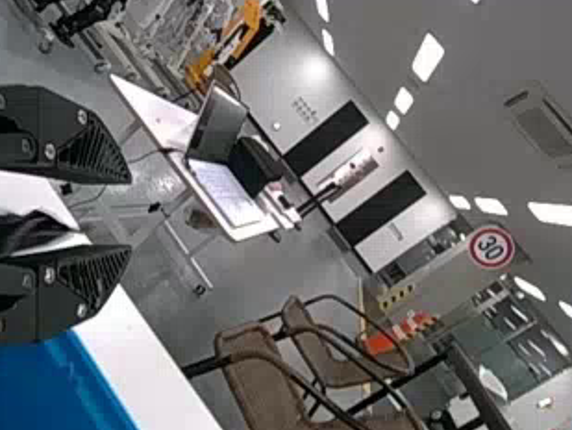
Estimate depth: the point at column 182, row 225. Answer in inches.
Roughly 106.9 in from the viewpoint.
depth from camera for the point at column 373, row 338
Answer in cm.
About 454.2 cm.
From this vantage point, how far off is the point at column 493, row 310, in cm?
About 981.4 cm from the camera.
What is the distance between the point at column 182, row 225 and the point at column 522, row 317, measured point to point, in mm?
My estimate is 9696 mm.
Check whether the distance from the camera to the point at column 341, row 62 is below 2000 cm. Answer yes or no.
Yes
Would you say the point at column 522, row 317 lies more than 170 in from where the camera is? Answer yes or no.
Yes
